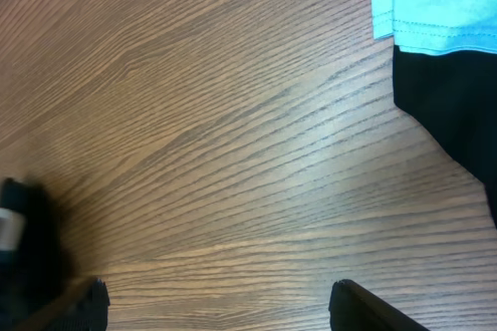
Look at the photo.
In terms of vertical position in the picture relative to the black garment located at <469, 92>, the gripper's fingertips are further down.
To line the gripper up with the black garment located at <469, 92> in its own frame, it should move 15.8 centimetres to the right and 3.5 centimetres up.
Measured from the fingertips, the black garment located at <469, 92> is 21.1 centimetres away.
